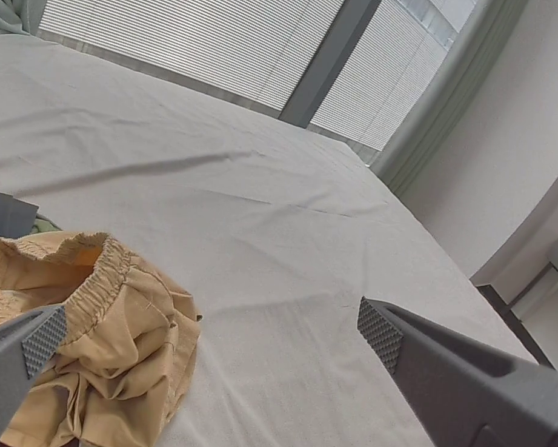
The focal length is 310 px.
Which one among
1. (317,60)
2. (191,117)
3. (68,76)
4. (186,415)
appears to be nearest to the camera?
(186,415)

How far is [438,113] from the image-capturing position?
1.879 metres

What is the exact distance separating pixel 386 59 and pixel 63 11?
160.0 cm

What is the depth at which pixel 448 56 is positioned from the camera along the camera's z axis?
5.472ft

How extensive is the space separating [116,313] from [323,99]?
1538 millimetres

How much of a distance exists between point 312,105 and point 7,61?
134.7cm

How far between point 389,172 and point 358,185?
83.2 cm

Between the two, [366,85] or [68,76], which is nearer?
[68,76]

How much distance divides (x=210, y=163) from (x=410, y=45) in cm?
148.9

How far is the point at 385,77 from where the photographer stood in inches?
65.46

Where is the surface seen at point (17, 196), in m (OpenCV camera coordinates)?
(-0.384, -0.022, 0.366)

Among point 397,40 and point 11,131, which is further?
point 397,40

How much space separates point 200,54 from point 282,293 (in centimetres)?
108.6

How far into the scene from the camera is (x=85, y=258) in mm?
287

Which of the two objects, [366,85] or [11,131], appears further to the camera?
[366,85]

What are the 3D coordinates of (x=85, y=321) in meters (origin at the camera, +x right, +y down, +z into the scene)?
(-0.135, 0.078, 0.202)

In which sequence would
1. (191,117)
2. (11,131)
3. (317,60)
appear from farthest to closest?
(317,60) > (191,117) > (11,131)

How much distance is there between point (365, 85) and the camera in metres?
1.635

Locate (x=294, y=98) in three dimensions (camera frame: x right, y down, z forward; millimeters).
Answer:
(98, -651, 1592)

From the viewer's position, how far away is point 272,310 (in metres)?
0.548

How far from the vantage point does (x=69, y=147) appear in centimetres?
50.8

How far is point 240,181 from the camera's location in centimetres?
80.3

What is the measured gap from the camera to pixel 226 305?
0.496m
